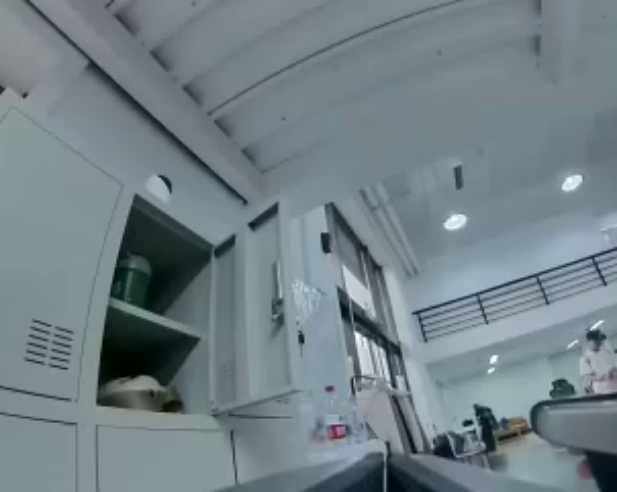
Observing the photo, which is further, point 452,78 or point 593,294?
point 593,294

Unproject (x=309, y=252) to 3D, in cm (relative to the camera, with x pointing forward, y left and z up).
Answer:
(262.0, -0.6, -5.0)

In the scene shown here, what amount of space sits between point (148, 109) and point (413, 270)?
19.570 feet

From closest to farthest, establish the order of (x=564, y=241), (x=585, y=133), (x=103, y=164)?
(x=103, y=164)
(x=585, y=133)
(x=564, y=241)

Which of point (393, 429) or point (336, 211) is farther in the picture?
point (336, 211)

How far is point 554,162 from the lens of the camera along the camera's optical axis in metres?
4.258

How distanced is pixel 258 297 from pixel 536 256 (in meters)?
6.563

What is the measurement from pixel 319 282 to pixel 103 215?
2.093 meters

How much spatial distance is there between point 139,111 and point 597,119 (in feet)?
18.729

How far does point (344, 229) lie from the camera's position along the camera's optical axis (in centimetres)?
518.5

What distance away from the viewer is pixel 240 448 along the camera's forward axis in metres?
0.580

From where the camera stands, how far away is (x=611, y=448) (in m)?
0.095

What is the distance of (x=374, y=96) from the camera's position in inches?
64.30

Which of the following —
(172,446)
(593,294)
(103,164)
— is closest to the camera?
(172,446)

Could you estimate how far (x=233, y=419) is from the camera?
61.1 cm

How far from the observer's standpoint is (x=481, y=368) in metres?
4.962

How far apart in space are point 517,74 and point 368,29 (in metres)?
0.883

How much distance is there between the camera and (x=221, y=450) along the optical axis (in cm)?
54.0

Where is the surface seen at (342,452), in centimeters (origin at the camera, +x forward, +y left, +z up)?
(88.8, -8.9, -68.8)

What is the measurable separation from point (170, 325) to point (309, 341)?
0.586 meters

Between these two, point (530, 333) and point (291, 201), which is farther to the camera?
point (530, 333)

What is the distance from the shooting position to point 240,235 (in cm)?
75.3

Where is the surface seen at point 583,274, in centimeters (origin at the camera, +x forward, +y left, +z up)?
(456.8, -532.9, -36.1)
